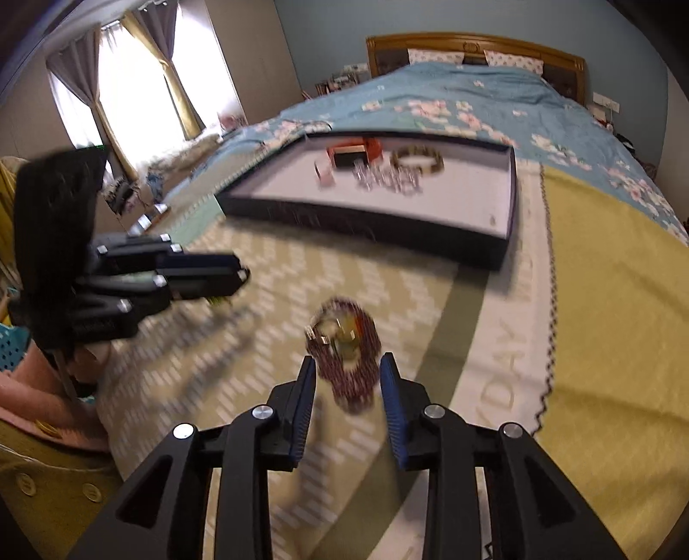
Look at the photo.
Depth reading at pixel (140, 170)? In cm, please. 158.9 centimeters
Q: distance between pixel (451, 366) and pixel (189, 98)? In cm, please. 281.7 centimeters
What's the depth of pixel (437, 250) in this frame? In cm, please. 17.3 centimeters
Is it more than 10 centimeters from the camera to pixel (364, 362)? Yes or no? Yes
